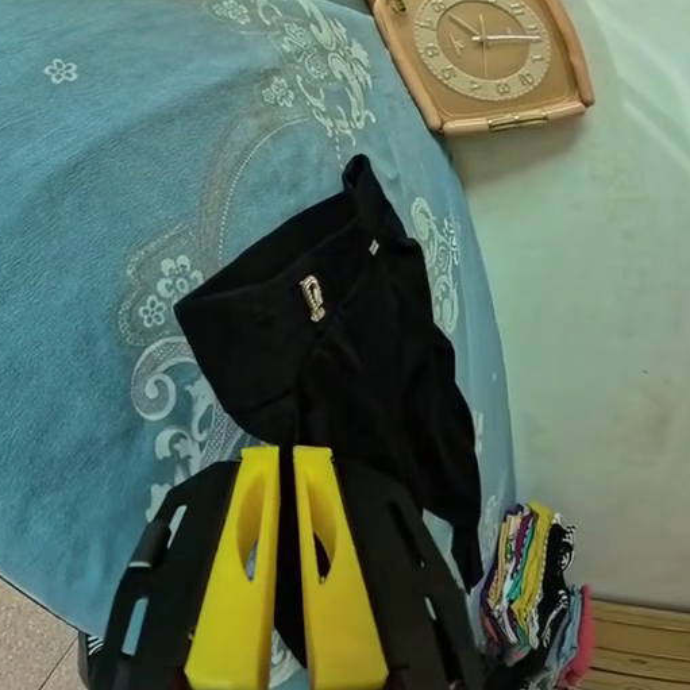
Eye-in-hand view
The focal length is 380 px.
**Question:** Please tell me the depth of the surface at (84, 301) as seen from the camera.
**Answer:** about 19.8 cm

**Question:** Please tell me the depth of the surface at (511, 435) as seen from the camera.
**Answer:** about 125.9 cm

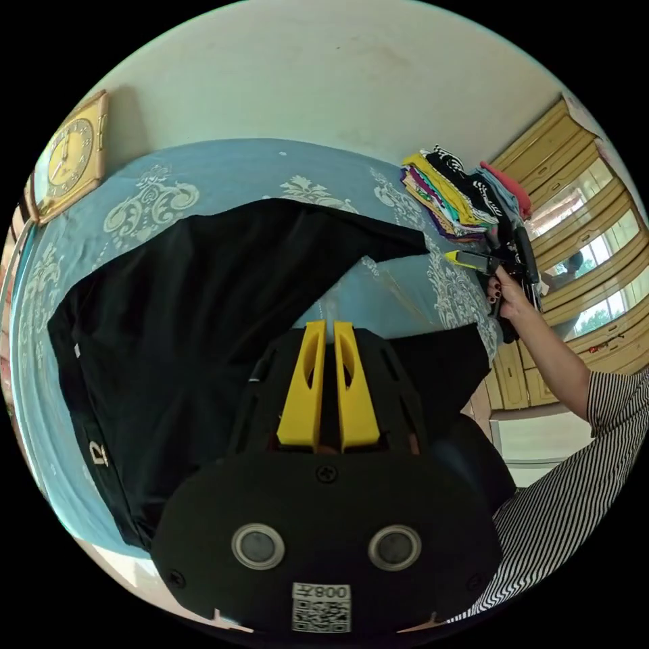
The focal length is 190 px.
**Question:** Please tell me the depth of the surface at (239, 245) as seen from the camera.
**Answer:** about 30.2 cm

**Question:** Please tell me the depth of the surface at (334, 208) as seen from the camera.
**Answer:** about 42.5 cm

